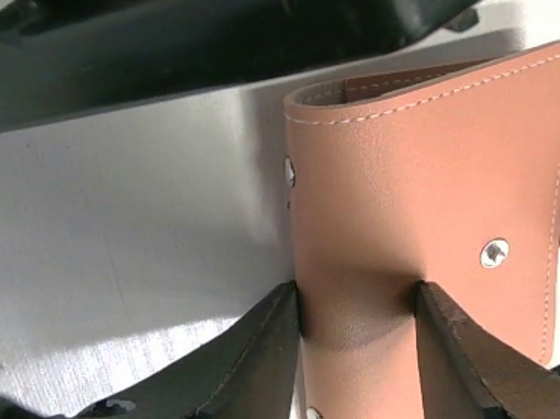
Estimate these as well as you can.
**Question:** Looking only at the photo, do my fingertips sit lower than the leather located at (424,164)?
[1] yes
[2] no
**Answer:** [1]

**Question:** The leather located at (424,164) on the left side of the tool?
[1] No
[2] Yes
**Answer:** [1]

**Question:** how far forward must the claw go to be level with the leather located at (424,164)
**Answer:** 1.2 centimetres

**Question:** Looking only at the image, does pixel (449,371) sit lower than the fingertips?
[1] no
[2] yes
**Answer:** [2]

